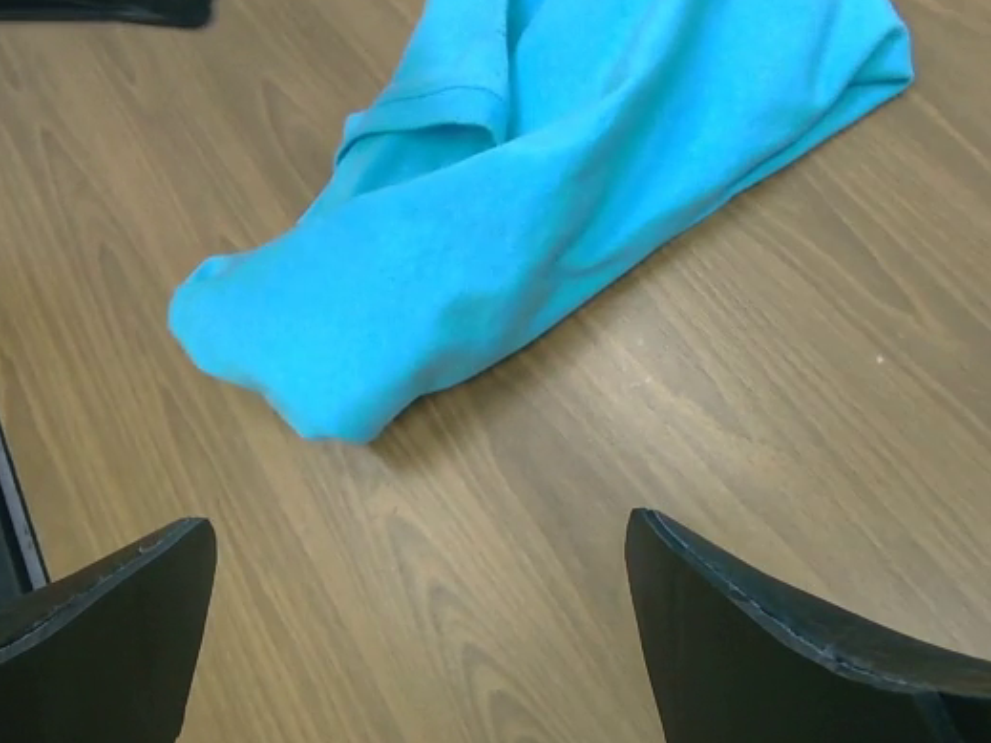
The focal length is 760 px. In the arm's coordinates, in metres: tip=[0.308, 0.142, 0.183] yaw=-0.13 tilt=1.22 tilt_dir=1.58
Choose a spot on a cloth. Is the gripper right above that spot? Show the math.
Cloth: at (426, 287)
Where the gripper would land: (585, 604)
Offset right in the image ≈ -0.039 m
Offset up in the image ≈ 0.113 m
Image right, in the arm's axes = (cos(yaw), sin(yaw)) = (cos(-0.13), sin(-0.13)) = (0.992, -0.130)
Image up, in the arm's axes = (-sin(yaw), cos(yaw)) = (0.130, 0.992)
Move = offset right * image right + offset up * image up = -0.039 * (0.992, -0.130) + 0.113 * (0.130, 0.992) = (-0.024, 0.117) m
New position = tip + move = (0.308, 0.142) + (-0.024, 0.117) = (0.284, 0.259) m
Length of the move = sqrt((-0.024)^2 + 0.117^2) = 0.119 m
Lined up (within 0.02 m)? 0.119 >= 0.02, so no
